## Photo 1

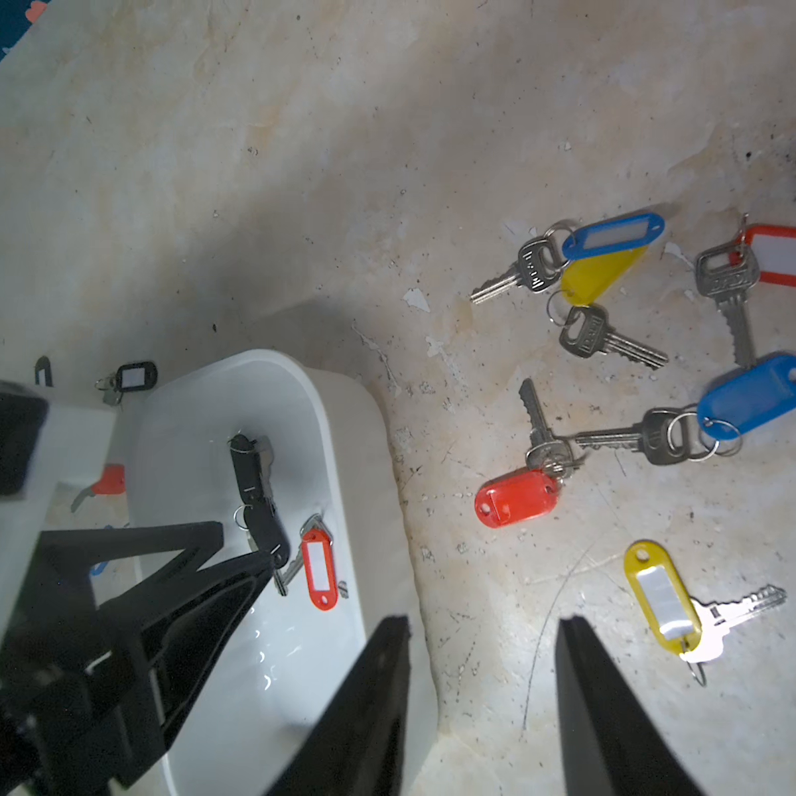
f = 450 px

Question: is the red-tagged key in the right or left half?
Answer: right

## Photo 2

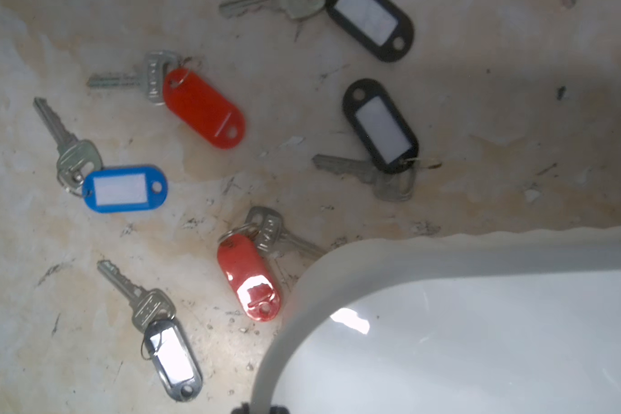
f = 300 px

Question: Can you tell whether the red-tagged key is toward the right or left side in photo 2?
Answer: left

